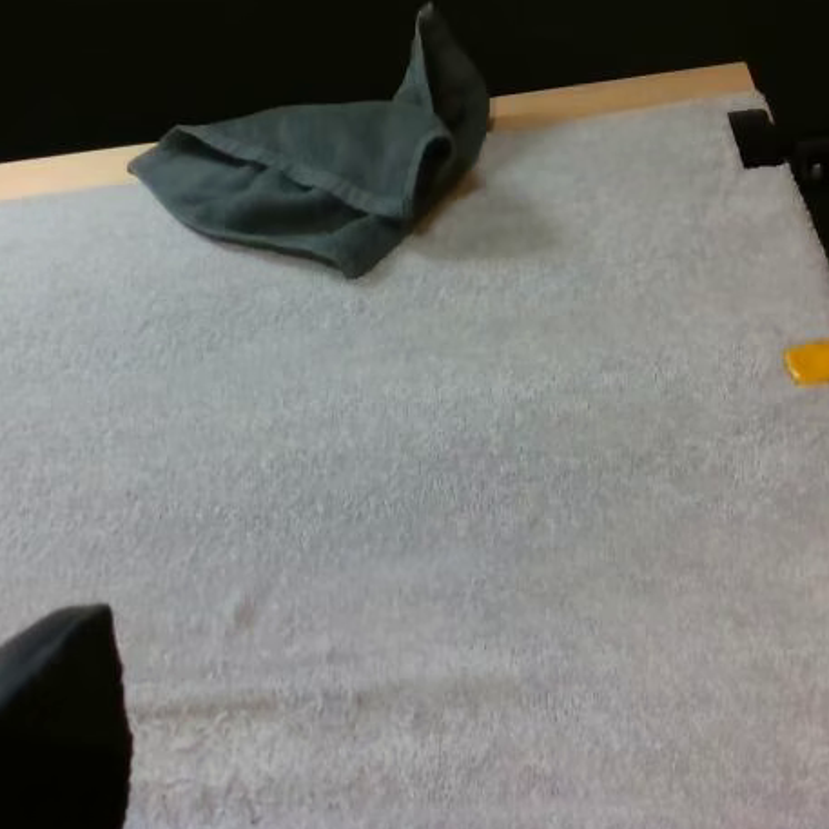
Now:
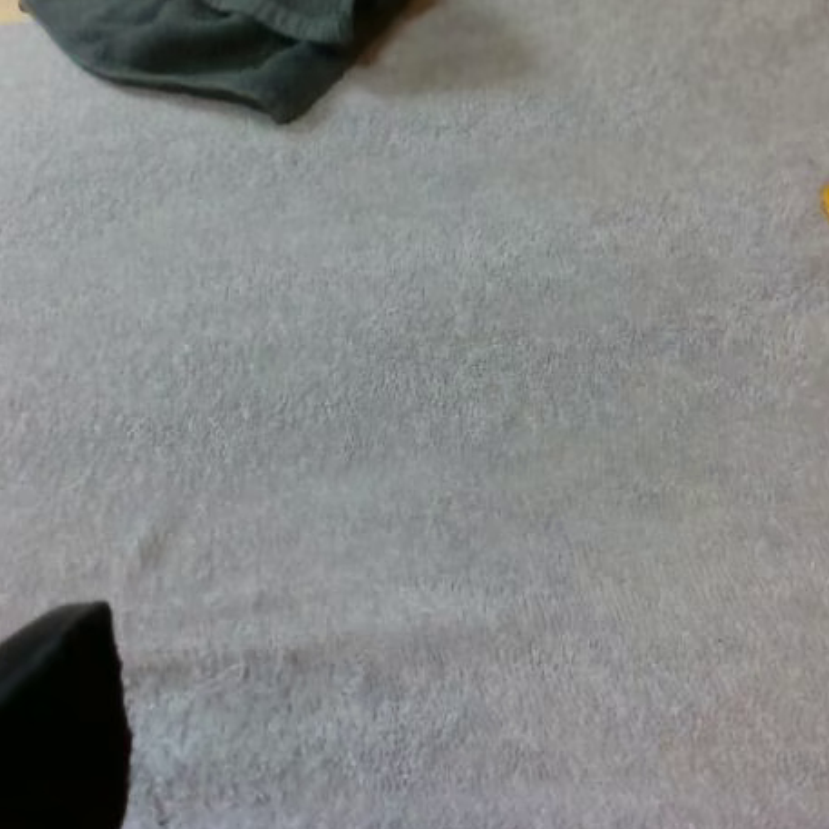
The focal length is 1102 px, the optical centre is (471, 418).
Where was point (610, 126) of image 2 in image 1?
[617, 292]
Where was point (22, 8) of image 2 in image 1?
[131, 171]
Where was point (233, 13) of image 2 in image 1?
[313, 188]
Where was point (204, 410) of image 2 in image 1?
[286, 505]
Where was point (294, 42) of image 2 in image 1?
[364, 215]
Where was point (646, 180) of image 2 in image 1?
[645, 337]
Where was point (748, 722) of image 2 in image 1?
[714, 757]
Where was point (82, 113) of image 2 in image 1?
[184, 262]
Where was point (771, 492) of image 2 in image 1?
[737, 584]
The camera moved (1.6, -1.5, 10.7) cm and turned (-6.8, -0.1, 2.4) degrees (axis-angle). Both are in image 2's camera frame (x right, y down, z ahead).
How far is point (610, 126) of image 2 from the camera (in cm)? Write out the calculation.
Same point in image 1: (617, 292)
Lens distortion: small
With the camera's turn undone = (617, 292) rotated by (6.8, 0.1, -2.4) degrees = (614, 151)
Disparity in y = 151 − 126 = 25 px
Pixels from centre = 151 − 418 = -267 px
Depth = (focal length × move down − pixels from centre × move ahead) / disparity = (1102 × (-1.5) − (-267) × 10.7) / 25 = (-1653 − (-2856.9)) / 25 = 1203.9 / 25 = 48.2 cm
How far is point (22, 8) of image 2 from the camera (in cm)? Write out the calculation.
Same point in image 1: (131, 171)
Lens distortion: small
With the camera's turn undone = (131, 171) rotated by (6.8, 0.1, -2.4) degrees = (108, 45)
Disparity in x = 108 − 22 = 86 px
Pixels from centre = 108 − 471 = -363 px
Depth = (focal length × move right − pixels from centre × move ahead) / disparity = (1102 × 1.6 − (-363) × 10.7) / 86 = (1763.2 − (-3884.1)) / 86 = 5647.3 / 86 = 65.7 cm
